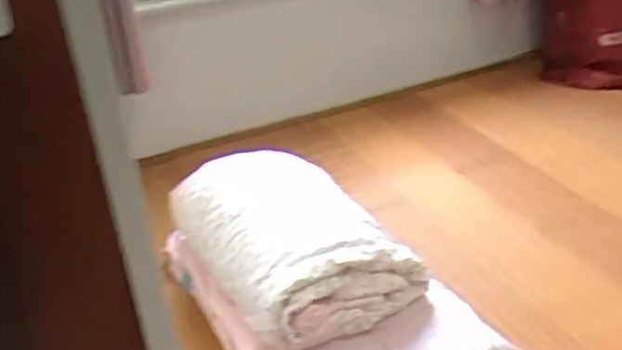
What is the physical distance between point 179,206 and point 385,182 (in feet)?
2.281

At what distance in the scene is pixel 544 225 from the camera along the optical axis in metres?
1.670

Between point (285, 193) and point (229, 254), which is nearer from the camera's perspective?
point (229, 254)

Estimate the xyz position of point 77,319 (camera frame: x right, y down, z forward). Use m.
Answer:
(-0.144, 0.089, 0.401)

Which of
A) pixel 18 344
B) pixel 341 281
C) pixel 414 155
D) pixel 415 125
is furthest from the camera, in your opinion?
pixel 415 125

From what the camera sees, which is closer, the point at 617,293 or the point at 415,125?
the point at 617,293

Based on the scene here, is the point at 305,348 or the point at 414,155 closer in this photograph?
the point at 305,348

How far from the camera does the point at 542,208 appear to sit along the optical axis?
5.731 feet

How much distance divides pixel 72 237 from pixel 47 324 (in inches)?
2.38

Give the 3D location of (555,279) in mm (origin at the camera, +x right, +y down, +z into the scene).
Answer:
(528, 224, 1439)

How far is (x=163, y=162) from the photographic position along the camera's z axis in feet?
6.269

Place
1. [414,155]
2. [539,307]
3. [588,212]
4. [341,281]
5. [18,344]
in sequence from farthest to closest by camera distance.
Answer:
[414,155]
[588,212]
[539,307]
[341,281]
[18,344]

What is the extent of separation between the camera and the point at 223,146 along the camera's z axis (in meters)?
2.101

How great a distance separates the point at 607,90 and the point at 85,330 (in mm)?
2504

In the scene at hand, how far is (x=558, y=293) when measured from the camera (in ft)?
4.566

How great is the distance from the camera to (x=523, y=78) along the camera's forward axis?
247.1 cm

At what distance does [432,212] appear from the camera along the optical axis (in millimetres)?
1684

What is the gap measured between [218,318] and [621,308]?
0.815 metres

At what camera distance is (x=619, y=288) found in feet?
4.678

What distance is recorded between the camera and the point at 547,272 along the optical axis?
1.464 metres

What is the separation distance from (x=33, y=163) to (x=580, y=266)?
1.381 metres

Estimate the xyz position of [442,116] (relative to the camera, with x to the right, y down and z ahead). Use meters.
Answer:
(0.451, -0.202, 2.254)

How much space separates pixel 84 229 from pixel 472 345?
3.059 feet
